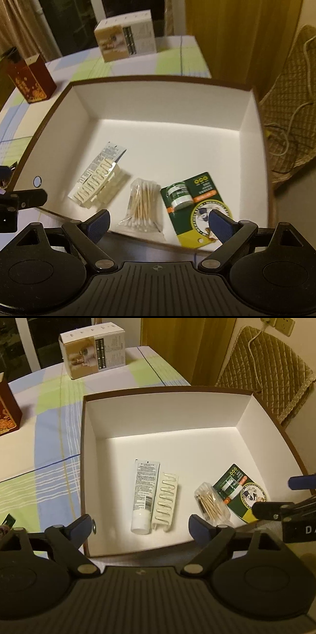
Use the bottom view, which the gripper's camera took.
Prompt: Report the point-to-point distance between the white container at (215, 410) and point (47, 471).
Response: 0.367 meters.

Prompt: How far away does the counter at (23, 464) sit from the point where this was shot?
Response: 0.312 meters.

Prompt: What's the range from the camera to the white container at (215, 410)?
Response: 0.354 meters.

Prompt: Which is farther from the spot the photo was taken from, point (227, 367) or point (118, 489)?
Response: Point (227, 367).

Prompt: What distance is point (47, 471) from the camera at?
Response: 0.312 meters.

